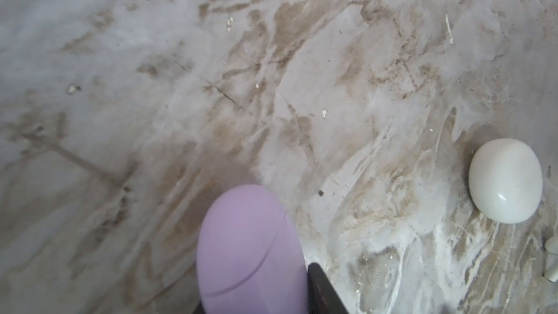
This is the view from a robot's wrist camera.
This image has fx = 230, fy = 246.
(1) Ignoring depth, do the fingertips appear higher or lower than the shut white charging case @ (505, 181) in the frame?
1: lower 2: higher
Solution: 1
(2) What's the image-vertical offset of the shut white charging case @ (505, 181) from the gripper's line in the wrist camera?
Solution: Up 1.0 cm.
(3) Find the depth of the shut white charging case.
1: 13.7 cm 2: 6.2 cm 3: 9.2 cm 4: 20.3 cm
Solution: 1
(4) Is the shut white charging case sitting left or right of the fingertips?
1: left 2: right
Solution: 2
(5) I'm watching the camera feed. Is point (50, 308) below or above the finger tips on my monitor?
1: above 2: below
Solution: 2
